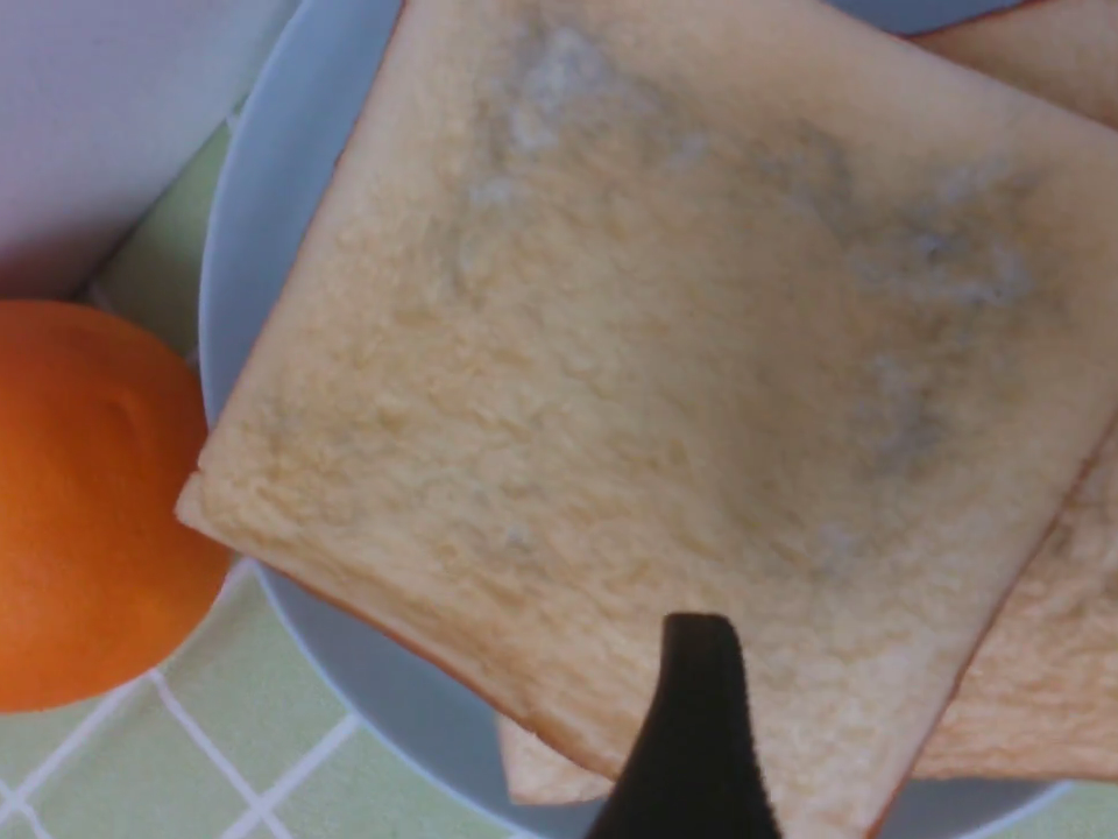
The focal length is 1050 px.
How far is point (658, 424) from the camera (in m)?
0.15
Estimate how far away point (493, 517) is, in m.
0.15
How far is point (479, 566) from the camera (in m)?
0.15
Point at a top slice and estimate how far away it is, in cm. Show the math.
Location: (691, 351)
Edges: (323, 206), (1040, 534)
Size in pixels = √((1040 − 323)² + (534 − 206)²) = 788 px
True size ≈ 10.6 cm
Depth = focal length × true size ÷ size in pixels = 1050 × 10.6 ÷ 788 = 14.1 cm
